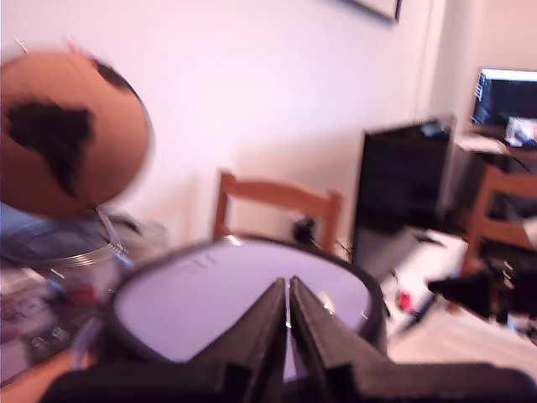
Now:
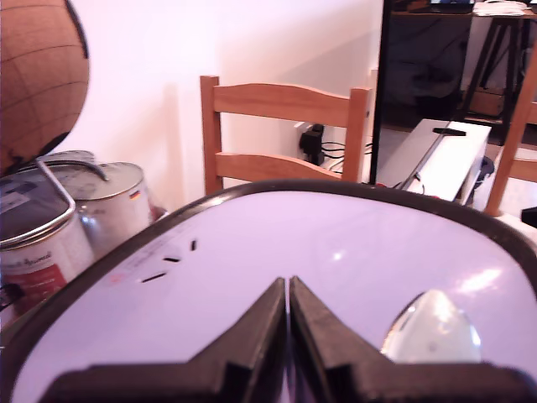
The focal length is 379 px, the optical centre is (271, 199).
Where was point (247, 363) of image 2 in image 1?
on the gripper
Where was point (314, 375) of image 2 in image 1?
on the gripper
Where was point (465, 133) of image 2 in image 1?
[443, 246]
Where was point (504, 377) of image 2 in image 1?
on the gripper
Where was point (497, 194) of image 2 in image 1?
hidden
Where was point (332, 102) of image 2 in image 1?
[314, 199]
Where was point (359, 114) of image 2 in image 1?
[332, 210]
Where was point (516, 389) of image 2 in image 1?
on the gripper
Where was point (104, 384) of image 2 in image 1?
on the gripper
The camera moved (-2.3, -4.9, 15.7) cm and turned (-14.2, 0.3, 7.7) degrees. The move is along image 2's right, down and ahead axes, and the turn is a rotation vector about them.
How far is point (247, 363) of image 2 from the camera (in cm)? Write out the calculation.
In image 1: it moves with the camera, so can't triangulate
Depth ~ 7.9 cm
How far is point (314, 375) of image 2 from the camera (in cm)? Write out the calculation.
In image 1: it moves with the camera, so can't triangulate
Depth ~ 8.6 cm
